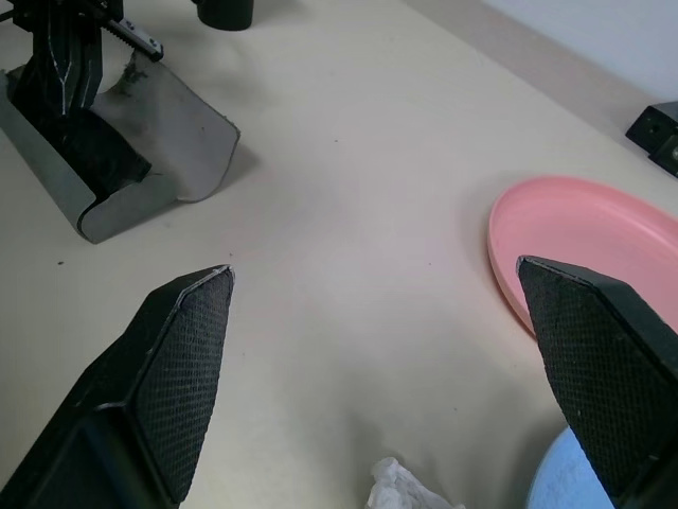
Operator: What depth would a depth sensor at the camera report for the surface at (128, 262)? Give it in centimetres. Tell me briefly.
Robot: Estimated at 23.8 cm.
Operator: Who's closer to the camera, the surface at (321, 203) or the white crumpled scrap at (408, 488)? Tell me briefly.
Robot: The white crumpled scrap at (408, 488) is the nearer one.
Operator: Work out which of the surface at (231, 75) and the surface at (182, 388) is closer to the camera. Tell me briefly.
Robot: The surface at (182, 388) is in front.
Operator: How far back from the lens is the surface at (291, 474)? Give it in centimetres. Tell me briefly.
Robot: 18.3 cm from the camera.
